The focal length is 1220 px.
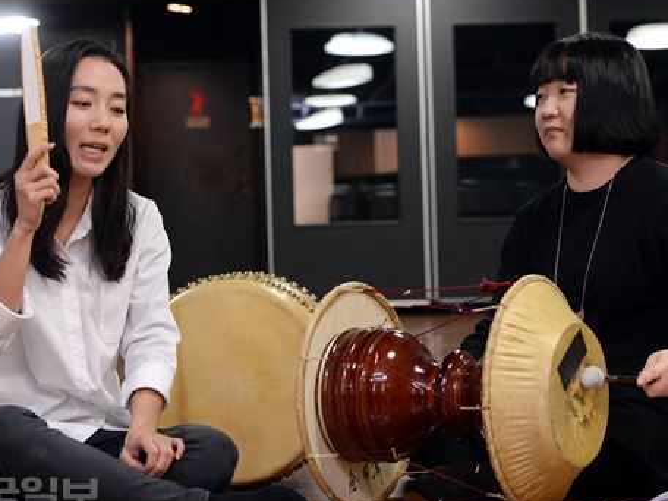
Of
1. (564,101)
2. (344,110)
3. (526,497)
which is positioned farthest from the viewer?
(344,110)

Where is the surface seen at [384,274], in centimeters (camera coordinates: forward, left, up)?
(895, -37, -18)

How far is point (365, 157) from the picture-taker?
8.82 metres

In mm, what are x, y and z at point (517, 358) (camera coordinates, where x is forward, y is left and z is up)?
(2195, -331, -194)

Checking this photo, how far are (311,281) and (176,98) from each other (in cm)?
267

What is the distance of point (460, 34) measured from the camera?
352 inches

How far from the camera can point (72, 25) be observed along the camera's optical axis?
1048 centimetres

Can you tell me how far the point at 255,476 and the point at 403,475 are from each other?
0.34 meters

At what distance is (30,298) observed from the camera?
7.81 feet

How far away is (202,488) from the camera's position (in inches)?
94.4

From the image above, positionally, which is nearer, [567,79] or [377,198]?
[567,79]

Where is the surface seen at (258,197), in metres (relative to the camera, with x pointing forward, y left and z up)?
(10.92, 0.67, 0.48)

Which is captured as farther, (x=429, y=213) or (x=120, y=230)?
(x=429, y=213)

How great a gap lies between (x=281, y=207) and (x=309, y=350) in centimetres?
658

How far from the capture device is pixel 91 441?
2411 millimetres

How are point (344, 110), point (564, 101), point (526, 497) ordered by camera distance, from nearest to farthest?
point (526, 497), point (564, 101), point (344, 110)

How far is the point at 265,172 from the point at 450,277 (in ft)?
5.07

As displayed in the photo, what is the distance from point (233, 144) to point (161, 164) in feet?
2.16

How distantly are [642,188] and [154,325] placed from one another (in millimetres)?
1083

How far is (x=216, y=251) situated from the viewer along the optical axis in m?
11.0

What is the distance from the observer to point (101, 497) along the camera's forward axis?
2274mm

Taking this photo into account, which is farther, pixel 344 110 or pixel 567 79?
pixel 344 110

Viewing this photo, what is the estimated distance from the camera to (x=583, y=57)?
2611 mm
